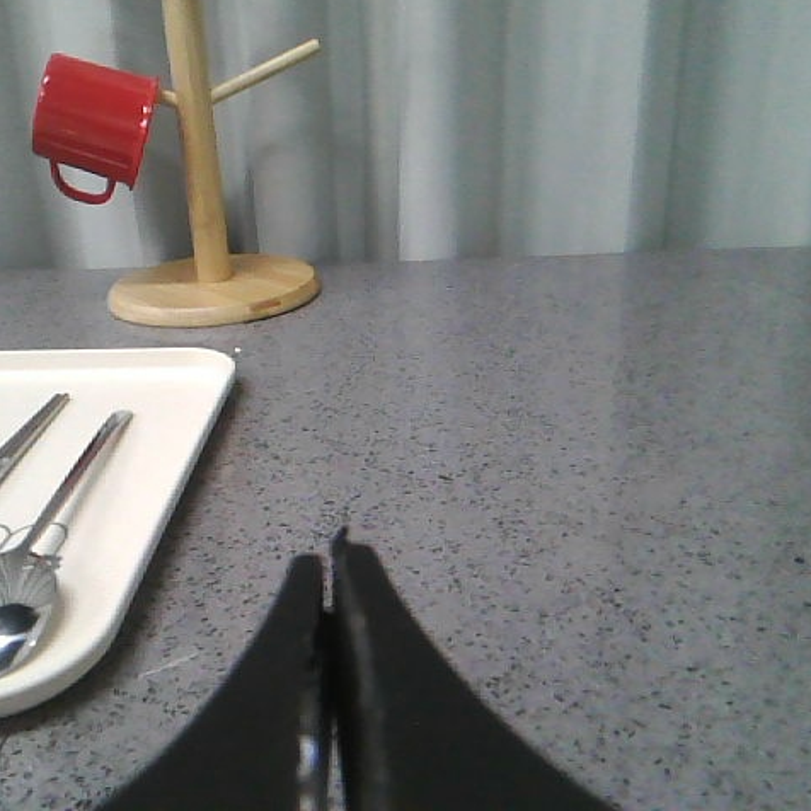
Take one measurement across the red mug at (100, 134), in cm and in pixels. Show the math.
Real span: about 6.7 cm
Edge pixels: (33, 118), (144, 146)
Apparent span = sqrt((144 - 33)^2 + (146 - 118)^2) = 114 px
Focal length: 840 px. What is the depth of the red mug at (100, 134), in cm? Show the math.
Distance from the camera = focal length * real span / apparent span = 840 * 6.7 / 114 = 49.4 cm
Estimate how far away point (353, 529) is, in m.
0.312
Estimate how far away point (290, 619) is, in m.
0.092
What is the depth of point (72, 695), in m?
0.241
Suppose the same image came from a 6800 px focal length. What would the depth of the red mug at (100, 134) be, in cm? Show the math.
Distance from the camera = focal length * real span / apparent span = 6800 * 6.7 / 114 = 399.6 cm
